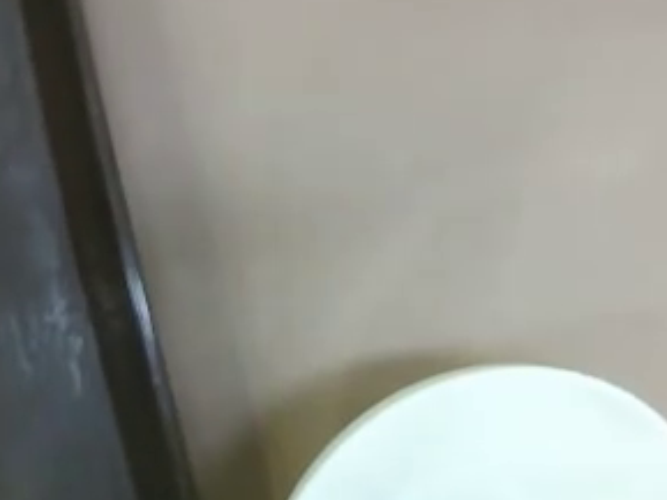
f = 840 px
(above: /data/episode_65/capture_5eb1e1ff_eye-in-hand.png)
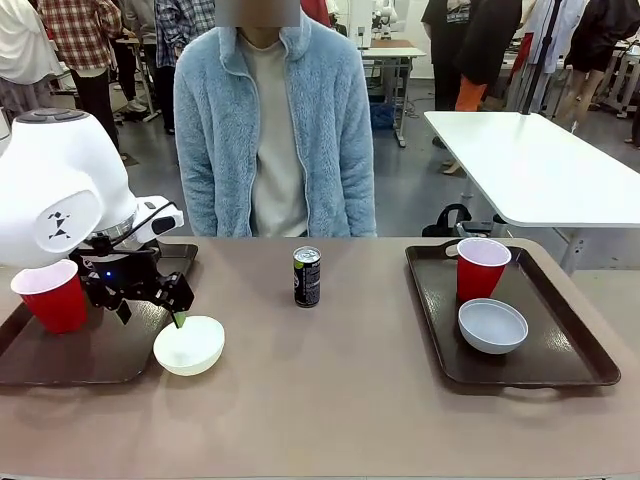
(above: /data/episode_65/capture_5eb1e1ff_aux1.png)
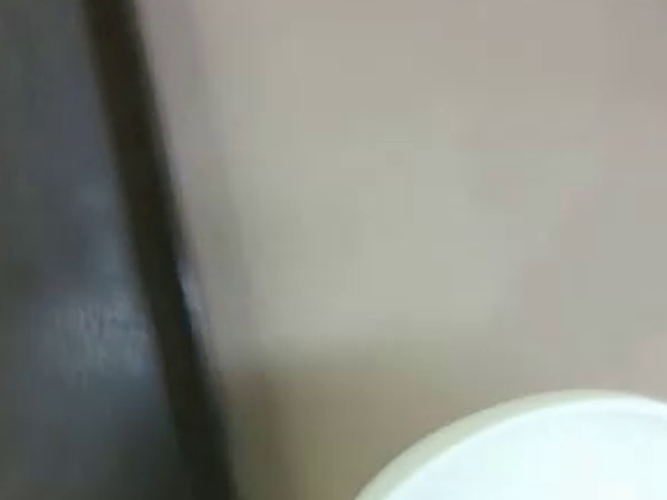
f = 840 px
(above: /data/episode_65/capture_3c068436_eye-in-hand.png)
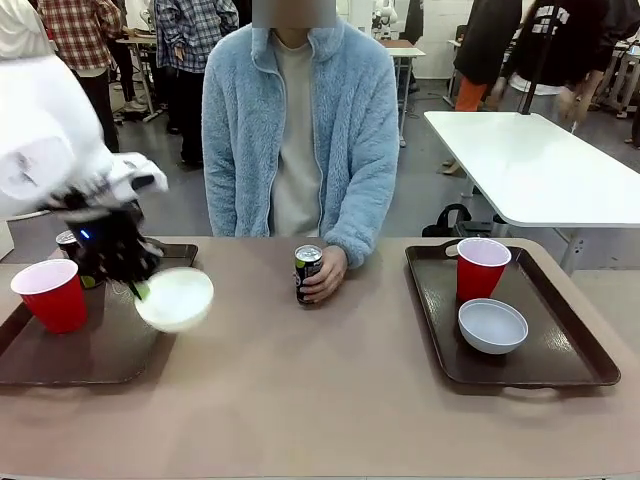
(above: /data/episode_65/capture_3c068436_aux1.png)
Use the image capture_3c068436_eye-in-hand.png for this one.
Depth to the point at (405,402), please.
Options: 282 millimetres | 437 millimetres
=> 282 millimetres
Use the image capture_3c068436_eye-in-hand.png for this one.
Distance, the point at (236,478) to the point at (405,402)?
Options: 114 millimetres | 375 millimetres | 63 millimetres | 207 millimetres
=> 63 millimetres
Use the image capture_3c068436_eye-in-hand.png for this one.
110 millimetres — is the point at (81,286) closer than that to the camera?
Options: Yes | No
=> No
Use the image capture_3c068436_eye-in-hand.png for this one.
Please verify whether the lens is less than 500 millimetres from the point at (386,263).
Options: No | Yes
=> Yes
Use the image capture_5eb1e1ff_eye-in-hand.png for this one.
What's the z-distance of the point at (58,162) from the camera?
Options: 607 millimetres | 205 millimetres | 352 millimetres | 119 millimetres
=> 205 millimetres
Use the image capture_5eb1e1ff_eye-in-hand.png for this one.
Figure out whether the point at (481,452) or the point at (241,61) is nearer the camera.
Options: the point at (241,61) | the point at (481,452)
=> the point at (481,452)
